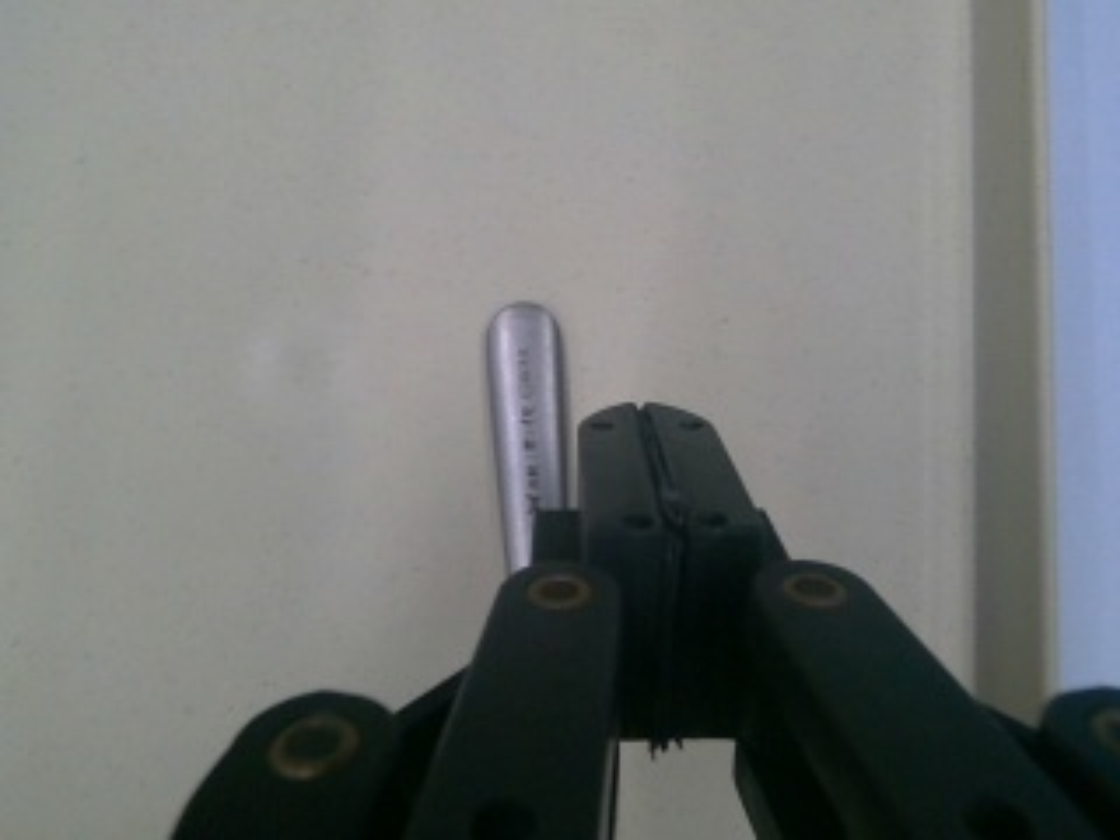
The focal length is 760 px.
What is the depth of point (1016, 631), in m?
0.13
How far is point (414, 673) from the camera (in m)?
0.14
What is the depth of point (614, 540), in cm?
7.5
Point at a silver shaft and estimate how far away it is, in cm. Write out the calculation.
Location: (526, 355)
Endpoints: (493, 439), (560, 437)
Apparent size = sqrt((560 - 493)^2 + (439 - 437)^2) = 67 px
Physical size ≈ 1.2 cm
Depth = focal length * physical size / apparent size = 760 * 1.2 / 67 = 13.6 cm
